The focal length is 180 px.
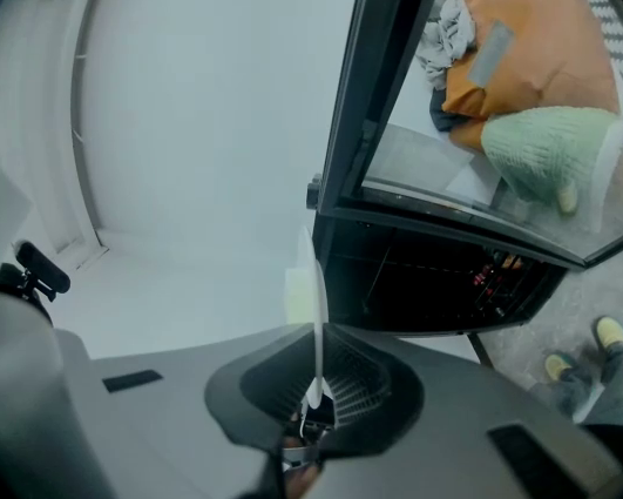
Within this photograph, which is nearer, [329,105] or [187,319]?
[329,105]

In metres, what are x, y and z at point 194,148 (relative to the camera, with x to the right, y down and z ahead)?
(-0.554, -0.458, 0.679)

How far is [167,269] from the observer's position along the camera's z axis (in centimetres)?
100.6

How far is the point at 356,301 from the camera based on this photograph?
49.4 cm

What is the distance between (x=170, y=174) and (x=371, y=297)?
107.8 cm

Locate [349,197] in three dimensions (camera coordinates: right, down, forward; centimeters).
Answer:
(4.0, -5.6, 18.4)

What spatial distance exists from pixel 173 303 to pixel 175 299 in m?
0.025

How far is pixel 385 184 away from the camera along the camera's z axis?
7.19 inches

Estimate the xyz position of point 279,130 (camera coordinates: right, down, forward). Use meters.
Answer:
(-0.135, -0.478, 0.632)

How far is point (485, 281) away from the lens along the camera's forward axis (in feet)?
1.611

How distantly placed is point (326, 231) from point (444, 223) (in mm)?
170

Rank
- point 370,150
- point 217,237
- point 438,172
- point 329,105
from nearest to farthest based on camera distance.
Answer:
point 370,150
point 438,172
point 329,105
point 217,237

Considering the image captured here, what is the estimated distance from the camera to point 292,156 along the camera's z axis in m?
0.685

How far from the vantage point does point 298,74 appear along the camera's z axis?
0.506 meters

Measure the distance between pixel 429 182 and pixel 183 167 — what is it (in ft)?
3.287

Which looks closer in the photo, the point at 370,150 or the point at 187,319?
the point at 370,150

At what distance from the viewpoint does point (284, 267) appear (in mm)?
993

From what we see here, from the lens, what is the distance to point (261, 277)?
1.041 m

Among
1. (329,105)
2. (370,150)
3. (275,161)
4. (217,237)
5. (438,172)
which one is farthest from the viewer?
(217,237)

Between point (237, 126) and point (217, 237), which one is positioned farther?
point (217, 237)

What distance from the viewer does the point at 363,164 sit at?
0.151 meters

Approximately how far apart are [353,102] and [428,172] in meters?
0.124

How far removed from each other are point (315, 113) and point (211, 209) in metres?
0.665
